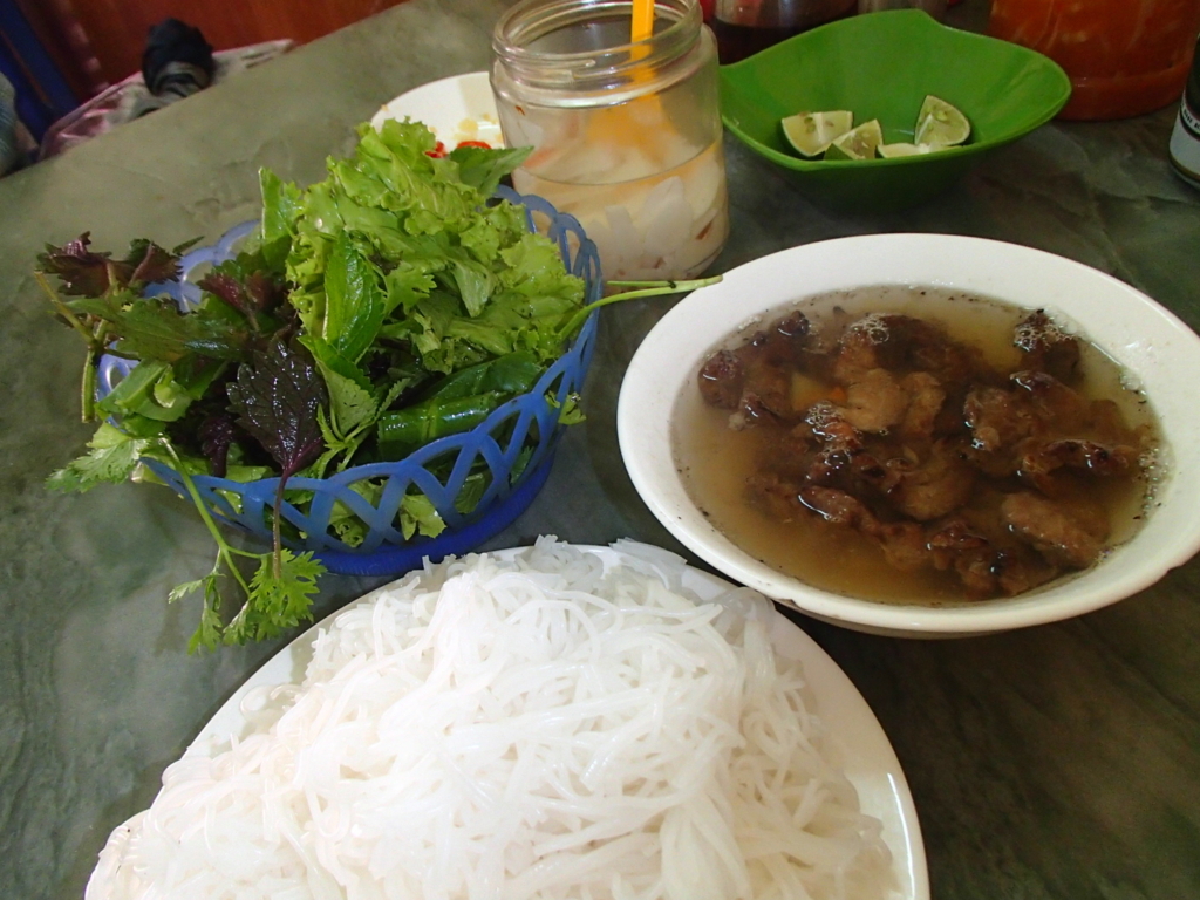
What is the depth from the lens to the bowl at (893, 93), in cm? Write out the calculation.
Opposite edges: (769, 163), (1043, 54)
Actual span parallel to the image plane ≈ 15.4 cm
Span in the image = sqrt((1043 - 769)^2 + (163 - 54)^2) = 295 px
Focal length ≈ 970 px
Distance from the camera = focal length * actual span / span in the image = 970 * 15.4 / 295 = 50.6 cm
